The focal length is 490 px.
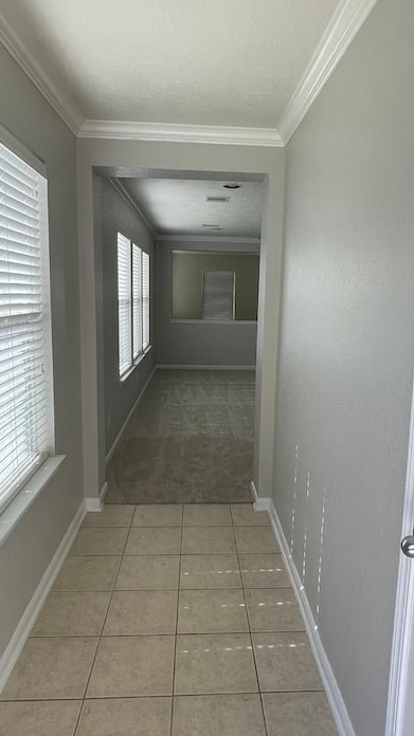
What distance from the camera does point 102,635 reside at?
2121 millimetres

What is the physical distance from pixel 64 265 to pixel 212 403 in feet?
13.3

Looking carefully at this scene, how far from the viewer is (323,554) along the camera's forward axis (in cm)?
193

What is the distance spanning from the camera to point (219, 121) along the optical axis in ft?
9.12

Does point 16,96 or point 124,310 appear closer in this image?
point 16,96

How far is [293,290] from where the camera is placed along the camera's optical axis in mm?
2598

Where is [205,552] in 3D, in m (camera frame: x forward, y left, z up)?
(2.78, 0.00, -1.05)

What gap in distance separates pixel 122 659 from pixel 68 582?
65 centimetres

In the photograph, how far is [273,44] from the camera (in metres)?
1.88

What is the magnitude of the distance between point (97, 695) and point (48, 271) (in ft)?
6.01

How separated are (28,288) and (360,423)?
5.19 ft

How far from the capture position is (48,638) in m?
2.10

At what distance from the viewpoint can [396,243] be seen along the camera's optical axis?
1241mm

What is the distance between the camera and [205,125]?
9.36ft

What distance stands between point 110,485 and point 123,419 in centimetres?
140

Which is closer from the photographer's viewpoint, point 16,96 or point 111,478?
point 16,96

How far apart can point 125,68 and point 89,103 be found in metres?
0.52

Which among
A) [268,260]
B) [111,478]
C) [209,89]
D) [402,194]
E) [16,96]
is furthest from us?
[111,478]

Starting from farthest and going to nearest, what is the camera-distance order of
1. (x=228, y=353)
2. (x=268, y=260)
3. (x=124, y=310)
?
1. (x=228, y=353)
2. (x=124, y=310)
3. (x=268, y=260)

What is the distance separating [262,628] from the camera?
2154 millimetres

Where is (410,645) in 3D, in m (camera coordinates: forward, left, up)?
(1.12, -0.48, -0.65)

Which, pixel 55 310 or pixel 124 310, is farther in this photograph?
pixel 124 310

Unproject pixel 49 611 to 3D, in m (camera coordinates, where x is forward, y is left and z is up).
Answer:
(2.28, 0.72, -1.12)
